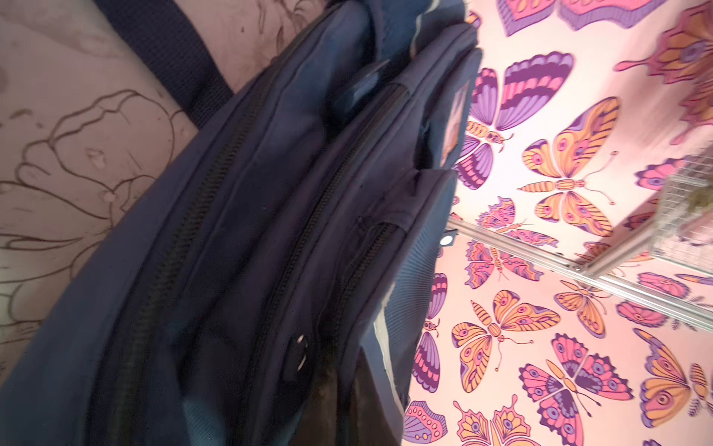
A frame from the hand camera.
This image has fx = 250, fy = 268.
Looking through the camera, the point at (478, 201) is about 75 centimetres away.
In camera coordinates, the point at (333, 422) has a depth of 6 centimetres.
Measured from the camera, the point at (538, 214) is 66 centimetres away.
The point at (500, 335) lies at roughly 72 centimetres from the camera.
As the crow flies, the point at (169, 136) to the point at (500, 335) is 87 centimetres.
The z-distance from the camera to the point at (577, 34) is 35 centimetres.
